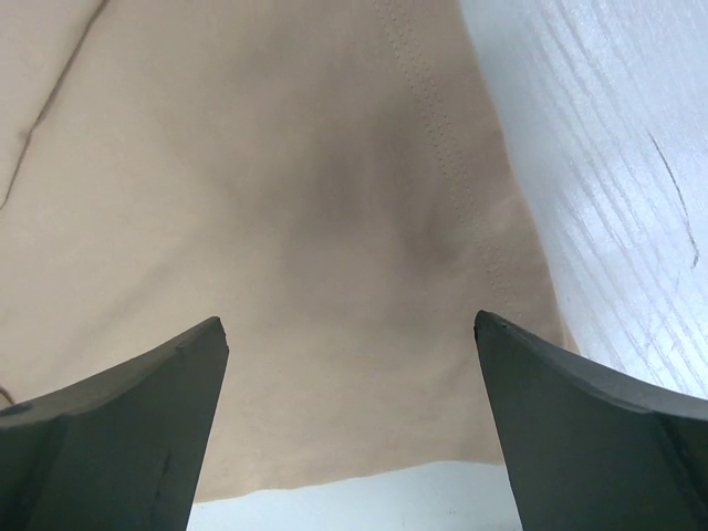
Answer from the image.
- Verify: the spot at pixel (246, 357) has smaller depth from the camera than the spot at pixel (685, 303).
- Nope
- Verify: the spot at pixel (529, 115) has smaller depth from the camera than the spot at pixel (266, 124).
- Yep
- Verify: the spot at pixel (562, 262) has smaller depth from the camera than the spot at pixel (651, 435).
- Nope
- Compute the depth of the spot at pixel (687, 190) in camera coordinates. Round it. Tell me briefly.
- About 14 cm from the camera.
